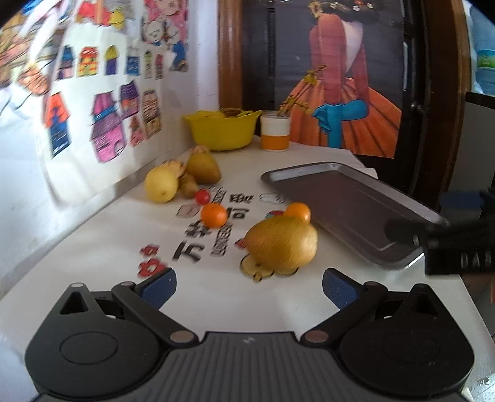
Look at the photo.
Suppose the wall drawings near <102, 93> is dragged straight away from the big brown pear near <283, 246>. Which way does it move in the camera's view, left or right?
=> left
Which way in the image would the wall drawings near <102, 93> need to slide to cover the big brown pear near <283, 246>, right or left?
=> right
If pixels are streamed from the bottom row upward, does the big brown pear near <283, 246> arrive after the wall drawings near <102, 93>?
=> no
